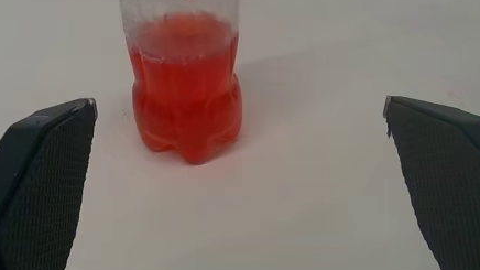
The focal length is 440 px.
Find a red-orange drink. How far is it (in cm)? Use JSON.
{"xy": [183, 53], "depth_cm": 20.6}
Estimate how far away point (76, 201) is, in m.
0.089
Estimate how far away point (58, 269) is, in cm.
7.8
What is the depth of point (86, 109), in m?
0.098
